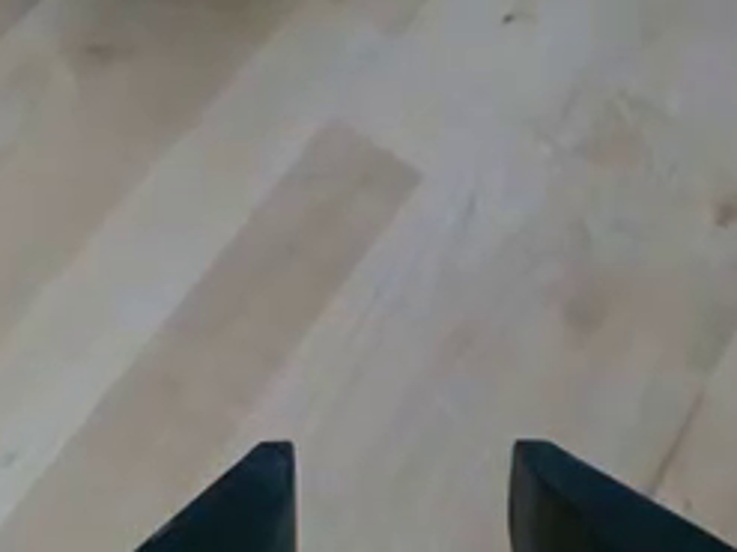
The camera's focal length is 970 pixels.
Of the two, point (180, 443) and point (267, 123), which is closest to the camera?
(A) point (267, 123)
(B) point (180, 443)
B
Of the two, point (25, 147) and point (553, 478), which is closest to the camera?
(A) point (553, 478)
(B) point (25, 147)
A
How far away from the viewer does point (410, 472) sit?
(A) 0.201 m
(B) 0.653 m
(C) 0.111 m
(D) 0.362 m
D
Report the point-to-point distance between point (267, 123) and point (25, 147).
(A) 0.103 m
(B) 0.060 m
A
What's the depth to point (85, 177)?
(A) 0.717 m
(B) 0.398 m
(C) 2.327 m
(D) 1.291 m
B
